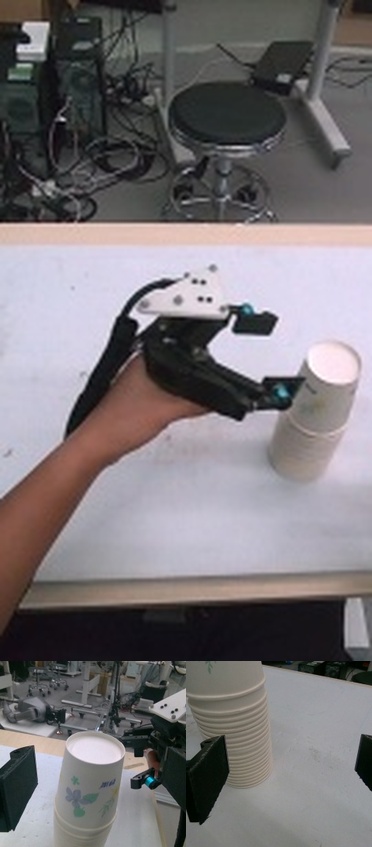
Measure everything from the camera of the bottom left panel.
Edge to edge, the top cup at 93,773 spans 0.057 metres.
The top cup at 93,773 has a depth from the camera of 0.136 metres.
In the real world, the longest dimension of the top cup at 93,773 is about 0.101 metres.
